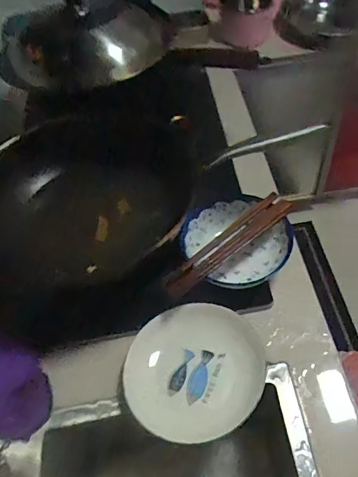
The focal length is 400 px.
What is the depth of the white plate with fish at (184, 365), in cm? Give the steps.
Opposite edges: (121, 373), (266, 373)
Real size ≈ 19.9 cm
Size in pixels = 266 − 121 = 145 px
Depth = focal length × real size / size in pixels = 400 × 19.9 / 145 = 54.9 cm
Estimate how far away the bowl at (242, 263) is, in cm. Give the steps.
Opposite edges: (180, 244), (293, 244)
Real size ≈ 17.9 cm
Size in pixels = 293 − 180 = 113 px
Depth = focal length × real size / size in pixels = 400 × 17.9 / 113 = 63.4 cm
